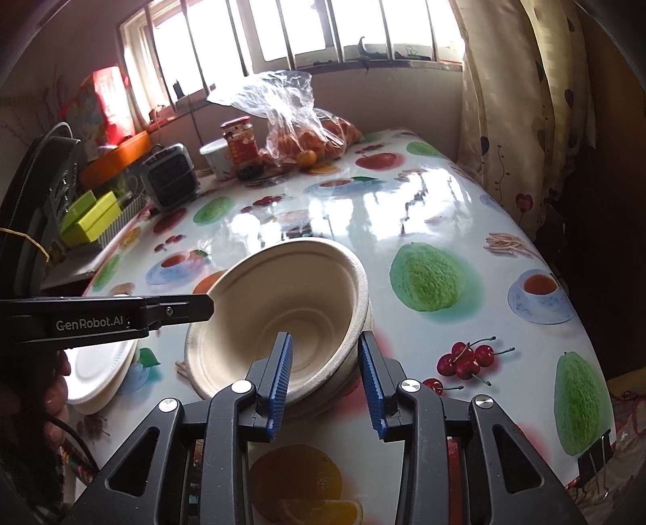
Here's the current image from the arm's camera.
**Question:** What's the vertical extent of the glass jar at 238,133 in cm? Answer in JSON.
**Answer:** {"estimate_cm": 13}

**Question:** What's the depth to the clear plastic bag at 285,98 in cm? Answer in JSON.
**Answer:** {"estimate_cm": 46}

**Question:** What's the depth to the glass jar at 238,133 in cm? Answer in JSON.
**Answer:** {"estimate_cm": 42}

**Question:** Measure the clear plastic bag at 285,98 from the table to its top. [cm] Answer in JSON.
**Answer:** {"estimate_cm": 20}

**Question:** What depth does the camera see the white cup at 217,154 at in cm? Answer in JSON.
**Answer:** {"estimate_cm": 48}

